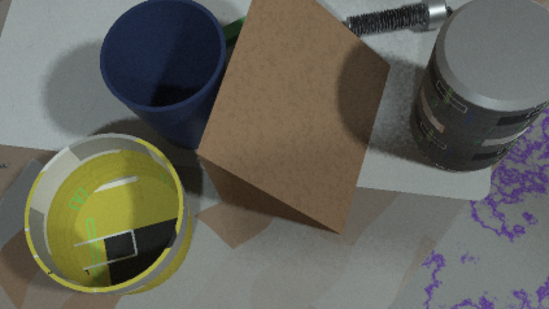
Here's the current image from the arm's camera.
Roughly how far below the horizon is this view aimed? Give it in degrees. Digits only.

69

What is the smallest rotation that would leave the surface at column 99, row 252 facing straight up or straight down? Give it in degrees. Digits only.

0

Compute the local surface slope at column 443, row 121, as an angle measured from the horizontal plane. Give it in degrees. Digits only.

90

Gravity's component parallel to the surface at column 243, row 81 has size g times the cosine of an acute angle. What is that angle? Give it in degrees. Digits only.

43

